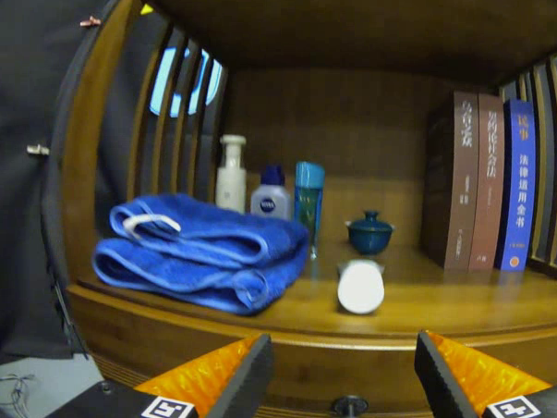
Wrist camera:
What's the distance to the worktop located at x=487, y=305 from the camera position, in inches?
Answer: 8.3
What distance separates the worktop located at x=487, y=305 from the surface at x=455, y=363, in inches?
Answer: 6.5
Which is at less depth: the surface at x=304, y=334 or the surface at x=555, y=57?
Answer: surface at x=304, y=334
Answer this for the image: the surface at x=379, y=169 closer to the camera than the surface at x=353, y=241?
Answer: No.
